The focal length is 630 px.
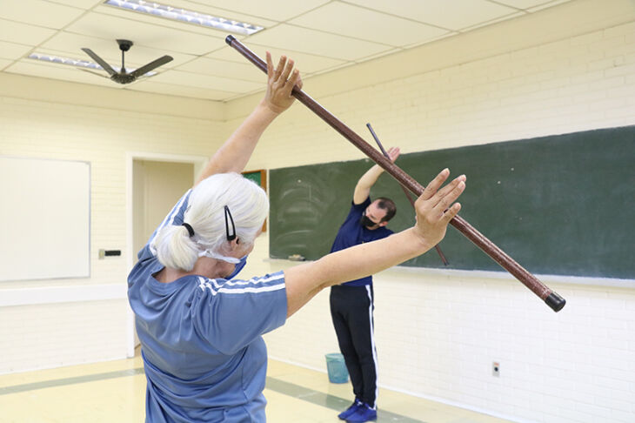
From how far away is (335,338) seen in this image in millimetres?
6152

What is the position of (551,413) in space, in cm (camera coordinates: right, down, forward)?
(164, 142, 441)

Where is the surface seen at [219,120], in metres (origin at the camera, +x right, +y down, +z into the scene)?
(-1.21, -1.12, 7.79)

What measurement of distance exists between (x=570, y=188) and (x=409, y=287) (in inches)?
65.6

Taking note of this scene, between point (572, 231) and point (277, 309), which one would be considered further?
point (572, 231)

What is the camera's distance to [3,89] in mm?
6312

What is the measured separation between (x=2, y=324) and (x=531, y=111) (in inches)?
208

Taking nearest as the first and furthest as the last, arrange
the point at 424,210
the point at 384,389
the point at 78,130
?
1. the point at 424,210
2. the point at 384,389
3. the point at 78,130

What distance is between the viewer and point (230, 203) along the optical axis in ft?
4.55

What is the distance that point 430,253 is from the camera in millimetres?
5211

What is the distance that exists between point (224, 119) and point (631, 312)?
5229mm

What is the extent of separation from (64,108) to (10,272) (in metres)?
1.79

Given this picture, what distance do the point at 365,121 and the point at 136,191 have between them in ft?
10.8

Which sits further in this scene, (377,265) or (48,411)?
(48,411)

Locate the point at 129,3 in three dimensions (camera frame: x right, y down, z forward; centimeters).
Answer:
(-131, -145, 438)

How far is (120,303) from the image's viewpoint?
22.8ft

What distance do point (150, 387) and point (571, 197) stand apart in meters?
3.52

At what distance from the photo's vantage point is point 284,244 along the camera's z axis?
22.3ft

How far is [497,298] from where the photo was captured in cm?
475

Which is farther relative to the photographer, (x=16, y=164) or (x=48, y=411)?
(x=16, y=164)

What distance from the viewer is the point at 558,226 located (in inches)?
173

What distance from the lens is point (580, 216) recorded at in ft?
14.0

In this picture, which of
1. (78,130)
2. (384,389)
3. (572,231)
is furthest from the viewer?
(78,130)
